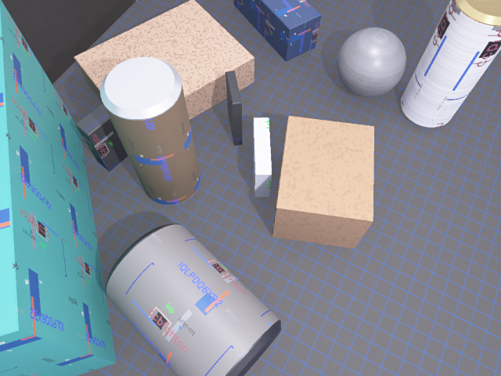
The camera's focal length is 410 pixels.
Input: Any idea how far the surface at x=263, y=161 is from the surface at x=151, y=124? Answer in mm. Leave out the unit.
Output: 112
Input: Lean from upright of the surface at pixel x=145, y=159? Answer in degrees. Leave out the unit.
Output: 0
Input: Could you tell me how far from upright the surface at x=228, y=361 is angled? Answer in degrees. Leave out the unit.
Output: 77
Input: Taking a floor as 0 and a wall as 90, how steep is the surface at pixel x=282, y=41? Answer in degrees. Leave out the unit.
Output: 90
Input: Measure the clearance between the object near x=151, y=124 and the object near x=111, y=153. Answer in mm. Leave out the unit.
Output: 25
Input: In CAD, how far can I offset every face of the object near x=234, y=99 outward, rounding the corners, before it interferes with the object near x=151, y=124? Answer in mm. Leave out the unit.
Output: 43
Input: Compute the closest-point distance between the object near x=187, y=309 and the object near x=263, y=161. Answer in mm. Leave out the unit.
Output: 72
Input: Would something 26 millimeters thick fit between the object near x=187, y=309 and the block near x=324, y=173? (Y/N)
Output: Y
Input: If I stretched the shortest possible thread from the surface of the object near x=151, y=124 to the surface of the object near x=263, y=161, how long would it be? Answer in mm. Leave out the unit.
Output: 50
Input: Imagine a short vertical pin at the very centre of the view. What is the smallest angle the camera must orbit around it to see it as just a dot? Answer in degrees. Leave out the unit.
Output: 28
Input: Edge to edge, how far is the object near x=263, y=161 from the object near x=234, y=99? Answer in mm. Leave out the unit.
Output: 10
